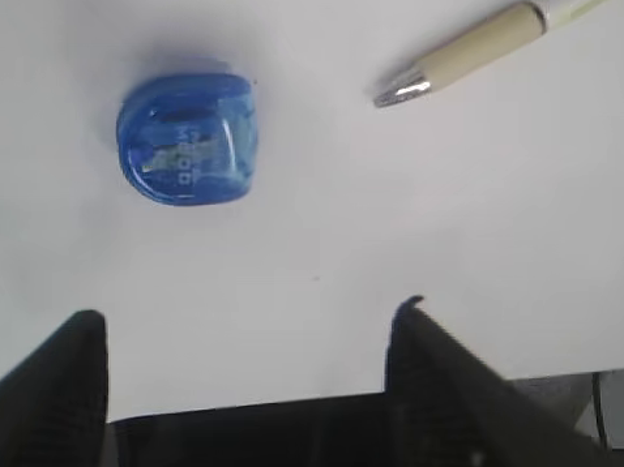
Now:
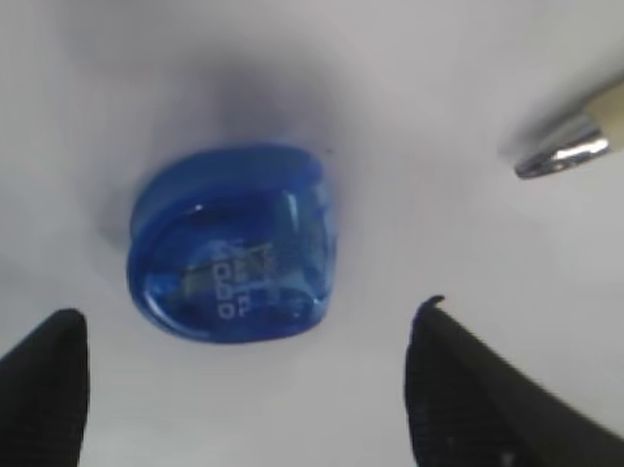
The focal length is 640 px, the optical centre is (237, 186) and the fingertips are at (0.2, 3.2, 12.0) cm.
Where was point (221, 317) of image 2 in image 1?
[180, 183]
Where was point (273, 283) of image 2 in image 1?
[215, 161]
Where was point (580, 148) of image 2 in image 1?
[413, 87]
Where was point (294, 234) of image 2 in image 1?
[230, 128]
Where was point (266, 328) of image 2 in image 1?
[210, 195]
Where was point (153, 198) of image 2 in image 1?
[137, 98]
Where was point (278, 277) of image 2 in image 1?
[219, 158]
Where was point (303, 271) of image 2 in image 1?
[235, 157]
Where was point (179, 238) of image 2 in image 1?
[156, 123]
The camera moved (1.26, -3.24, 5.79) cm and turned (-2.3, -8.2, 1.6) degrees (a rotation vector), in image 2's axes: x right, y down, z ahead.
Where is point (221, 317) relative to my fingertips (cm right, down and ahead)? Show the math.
Match in image 1: (180, 183)
Lens distortion: small
Corrected for the turn = (180, 183) rotated by (2.3, 8.2, -1.6) degrees = (271, 158)
Parallax in y = 158 − 317 = -159 px
Pixels from centre = 158 − 186 = -28 px
Depth = (focal length × move down − pixels from centre × move ahead) ÷ parallax = (640 × (-3.24) − (-28) × 5.79) ÷ (-159) = (-2073.6 − (-162.12)) ÷ (-159) = -1911.48 ÷ (-159) = 12.0 cm
Right of the camera = (x − centre x) × depth ÷ focal length = (221 − 237) × 12.0 ÷ 640 = -0.3 cm
Down from the camera = (y − centre y) × depth ÷ focal length = (317 − 186) × 12.0 ÷ 640 = 2.5 cm
Offset = (right, down, depth) − fingertips = (-0.3, 2.5, 12.0) − (0.2, 3.2, 12.0) = (-0.5, -0.7, 0.0) cm
Between the fingers? yes
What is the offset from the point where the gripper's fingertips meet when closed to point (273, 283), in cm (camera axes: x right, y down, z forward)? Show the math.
Match in image 1: (215, 161)
Lens distortion: small
Corrected for the turn = (215, 161) rotated by (2.3, 8.2, -1.6) degrees = (306, 134)
Parallax in y = 134 − 283 = -149 px
Pixels from centre = 134 − 186 = -52 px
Depth = (focal length × move down − pixels from centre × move ahead) ÷ parallax = (640 × (-3.24) − (-52) × 5.79) ÷ (-149) = (-2073.6 − (-301.08)) ÷ (-149) = -1772.52 ÷ (-149) = 11.9 cm
Right of the camera = (x − centre x) × depth ÷ focal length = (273 − 237) × 11.9 ÷ 640 = 0.7 cm
Down from the camera = (y − centre y) × depth ÷ focal length = (283 − 186) × 11.9 ÷ 640 = 1.8 cm
Offset = (right, down, depth) − fingertips = (0.7, 1.8, 11.9) − (0.2, 3.2, 12.0) = (0.5, -1.4, -0.1) cm
Between the fingers? maybe
